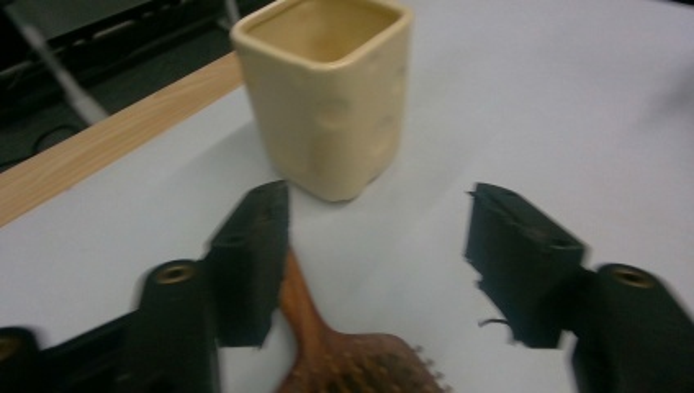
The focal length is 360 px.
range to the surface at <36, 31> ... 1196 mm
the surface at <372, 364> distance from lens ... 173 mm
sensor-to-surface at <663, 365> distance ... 49 mm
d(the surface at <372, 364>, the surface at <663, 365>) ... 141 mm
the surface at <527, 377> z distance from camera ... 182 mm
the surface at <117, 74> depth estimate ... 1526 mm
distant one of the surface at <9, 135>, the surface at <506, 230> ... The surface at <9, 135>
